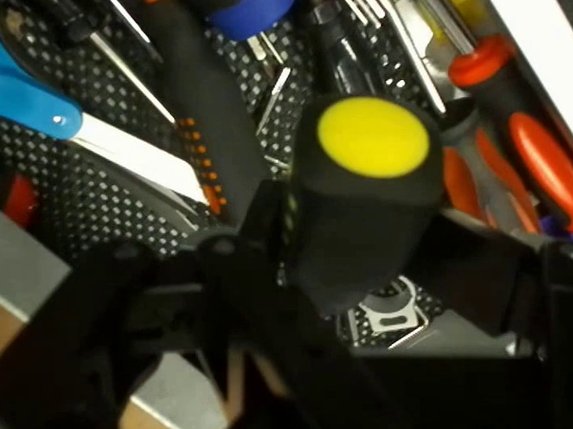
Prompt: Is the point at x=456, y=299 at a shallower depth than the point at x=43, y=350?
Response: No.

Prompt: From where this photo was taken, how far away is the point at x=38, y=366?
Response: Around 8.4 centimetres.

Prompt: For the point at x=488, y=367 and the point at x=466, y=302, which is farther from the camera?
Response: The point at x=466, y=302.

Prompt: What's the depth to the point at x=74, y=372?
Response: Around 8.4 centimetres.

